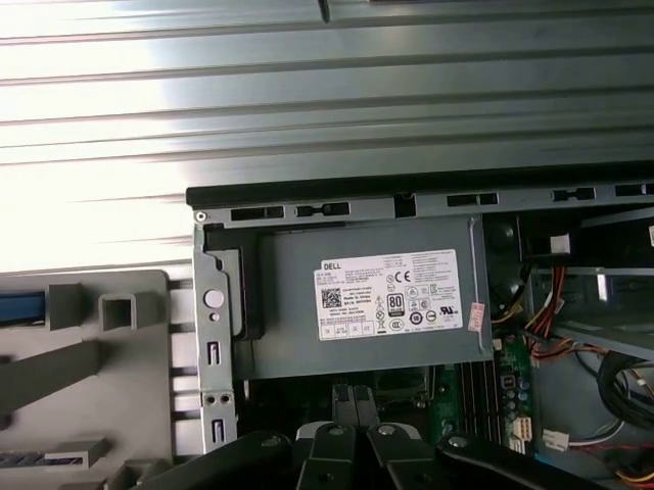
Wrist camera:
To approach the bright blue strip from the side facing the labelled power supply, do I come in from the right or left, in the camera view?
(A) right
(B) left
Answer: A
Trading the positions of the labelled power supply and the bright blue strip, which of them, the bright blue strip or the labelled power supply, moves to the right?
(A) the bright blue strip
(B) the labelled power supply
Answer: A
The grey fixture would linger in the frame longest under a pan in which direction, left or right?
(A) right
(B) left
Answer: B
Is it correct to say that the grey fixture sits farther from the camera than the labelled power supply?
(A) yes
(B) no
Answer: A
Is `depth(the labelled power supply) - depth(the grey fixture)` positive or negative?
(A) negative
(B) positive
Answer: A
